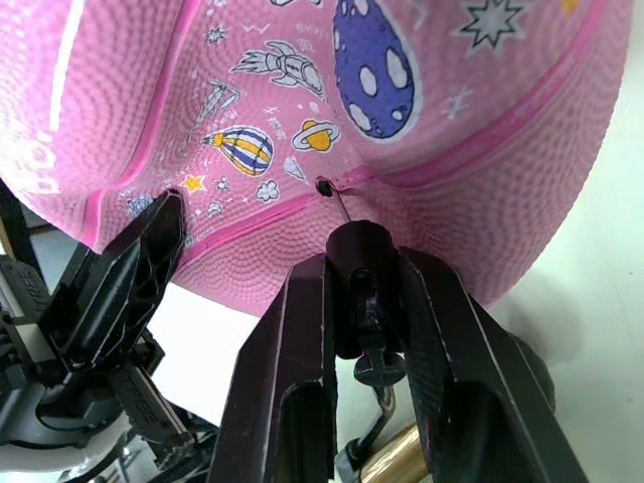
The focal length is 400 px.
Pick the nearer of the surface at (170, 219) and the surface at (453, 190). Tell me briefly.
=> The surface at (453, 190) sits closer.
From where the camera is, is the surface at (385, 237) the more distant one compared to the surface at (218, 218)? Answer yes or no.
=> no
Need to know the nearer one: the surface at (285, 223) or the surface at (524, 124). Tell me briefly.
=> It looks like the surface at (524, 124) is nearer.
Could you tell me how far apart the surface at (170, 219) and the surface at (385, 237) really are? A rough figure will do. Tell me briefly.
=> That's roughly 85 millimetres.
